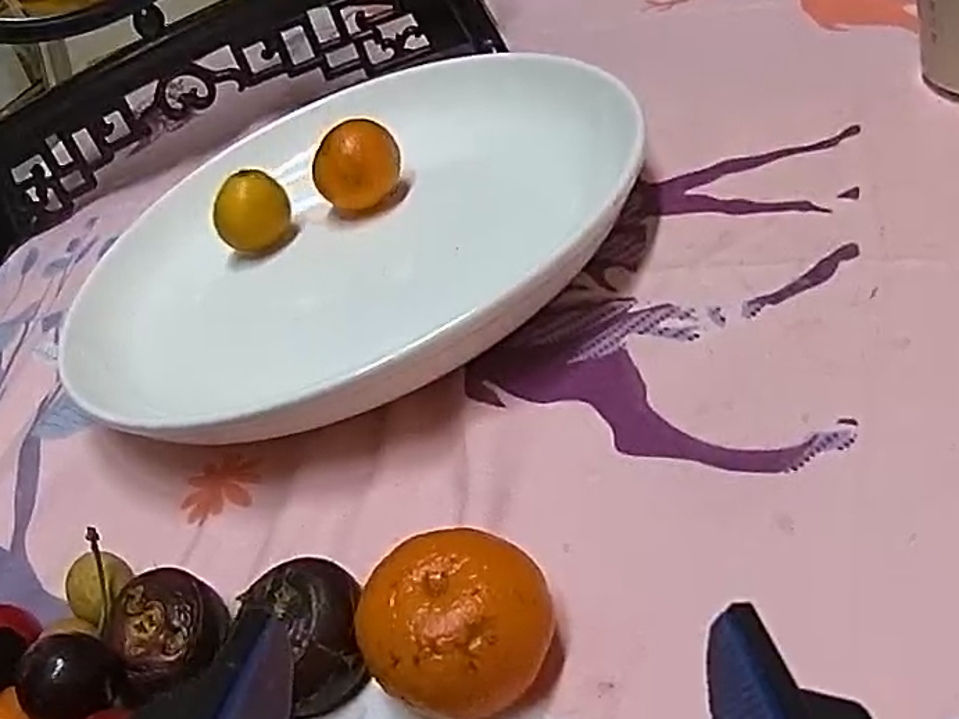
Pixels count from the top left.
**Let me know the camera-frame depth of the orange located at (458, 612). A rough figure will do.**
Roughly 18 centimetres.

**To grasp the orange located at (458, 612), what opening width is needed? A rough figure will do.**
Roughly 4 centimetres.

